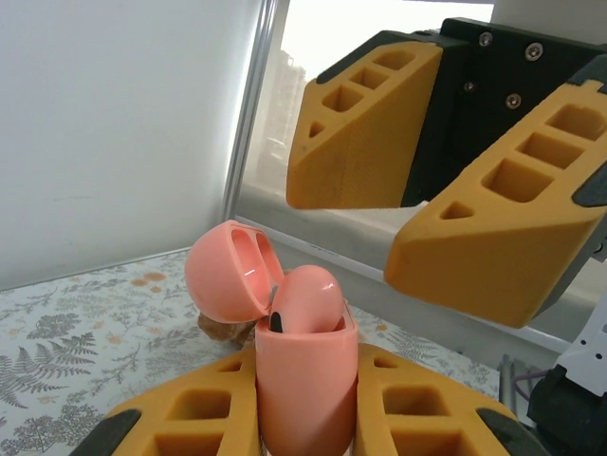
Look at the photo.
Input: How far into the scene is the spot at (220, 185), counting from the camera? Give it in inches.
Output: Its depth is about 39.8 inches.
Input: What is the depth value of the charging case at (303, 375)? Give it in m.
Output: The charging case at (303, 375) sits about 0.067 metres away.
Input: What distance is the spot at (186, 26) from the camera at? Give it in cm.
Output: The depth is 75.8 centimetres.
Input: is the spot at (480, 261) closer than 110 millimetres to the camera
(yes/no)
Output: Yes.
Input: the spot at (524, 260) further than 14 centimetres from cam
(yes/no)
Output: No.
